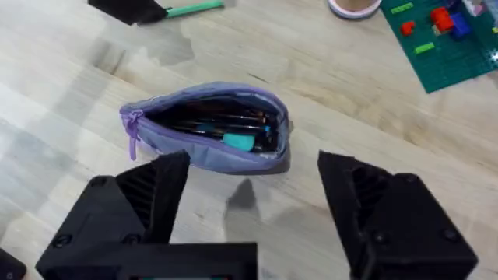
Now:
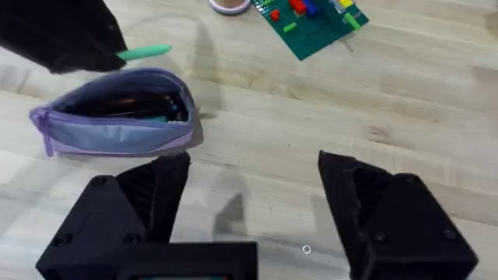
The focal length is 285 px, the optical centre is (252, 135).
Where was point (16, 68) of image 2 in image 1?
[112, 45]
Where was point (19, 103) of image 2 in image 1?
[112, 86]
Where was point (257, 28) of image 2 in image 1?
[379, 41]
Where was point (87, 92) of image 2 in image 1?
[180, 100]
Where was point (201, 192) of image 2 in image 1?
[276, 228]
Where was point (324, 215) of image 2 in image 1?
out of view
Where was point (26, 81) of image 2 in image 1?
[121, 62]
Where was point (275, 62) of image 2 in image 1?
[394, 90]
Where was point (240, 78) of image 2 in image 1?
[346, 102]
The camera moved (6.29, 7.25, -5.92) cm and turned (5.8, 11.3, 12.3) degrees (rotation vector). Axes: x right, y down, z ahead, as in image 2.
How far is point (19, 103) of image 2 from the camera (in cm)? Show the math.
Match in image 1: (112, 86)
Lens distortion: small
With the camera's turn undone = (112, 86) rotated by (-5.8, -11.3, -12.3) degrees = (30, 152)
Disparity in y = 152 − 103 = 49 px
Pixels from centre = 152 − 135 = 17 px
Depth = (focal length × move down − pixels from centre × move ahead) ÷ disparity = (285 × 7.25 − 17 × (-5.92)) ÷ 49 = (2066.25 − (-100.64)) ÷ 49 = 2166.89 ÷ 49 = 44.2 cm
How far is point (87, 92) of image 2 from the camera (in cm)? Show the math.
Match in image 1: (180, 100)
Lens distortion: small
With the camera's turn undone = (180, 100) rotated by (-5.8, -11.3, -12.3) degrees = (114, 151)
Disparity in y = 151 − 92 = 59 px
Pixels from centre = 151 − 135 = 16 px
Depth = (focal length × move down − pixels from centre × move ahead) ÷ disparity = (285 × 7.25 − 16 × (-5.92)) ÷ 59 = (2066.25 − (-94.72)) ÷ 59 = 2160.97 ÷ 59 = 36.6 cm
